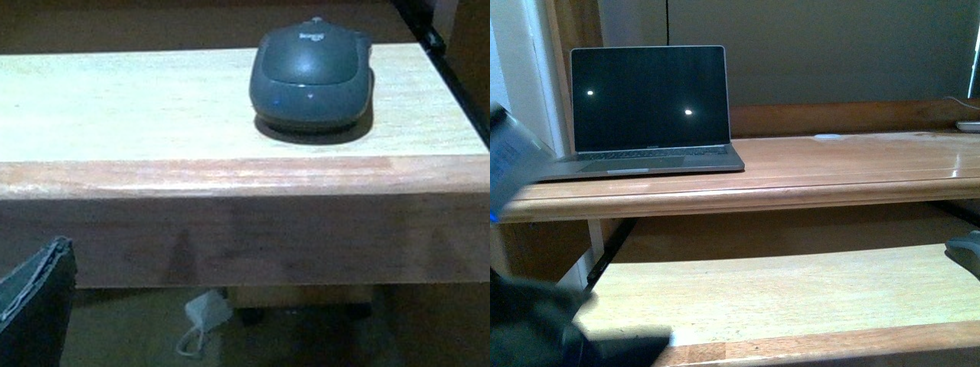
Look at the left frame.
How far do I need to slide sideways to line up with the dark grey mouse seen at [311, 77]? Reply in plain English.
The left/right displacement of the dark grey mouse seen at [311, 77] relative to the tool tip is 0.6 inches to the right.
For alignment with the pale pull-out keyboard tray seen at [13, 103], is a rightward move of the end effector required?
No
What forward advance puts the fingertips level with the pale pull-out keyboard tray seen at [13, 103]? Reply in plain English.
The fingertips would draw level with the pale pull-out keyboard tray seen at [13, 103] after a forward move of 7.6 inches.
